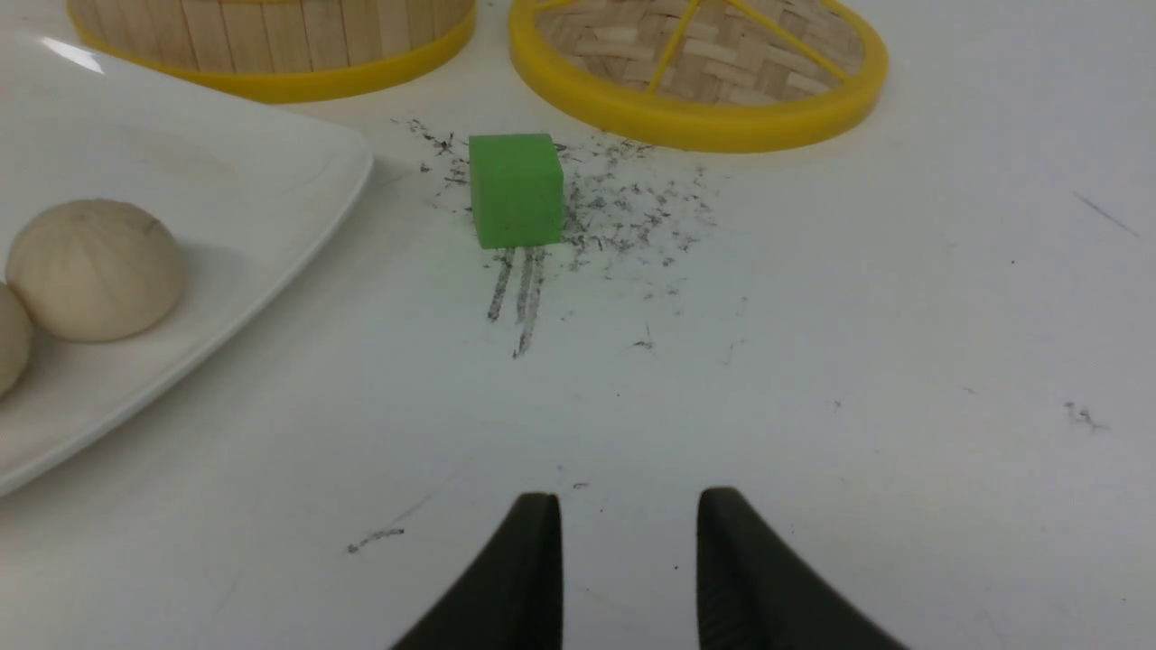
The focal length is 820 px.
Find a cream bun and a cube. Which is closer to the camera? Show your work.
Cream bun: at (96, 268), depth: about 26.1 cm
Cube: at (516, 189), depth: about 33.0 cm
Depths: 26.1 < 33.0
Closer: cream bun
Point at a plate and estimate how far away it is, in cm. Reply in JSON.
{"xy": [226, 180], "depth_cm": 35.5}
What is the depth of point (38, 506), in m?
0.24
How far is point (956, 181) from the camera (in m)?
0.41
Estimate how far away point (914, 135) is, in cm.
44.0
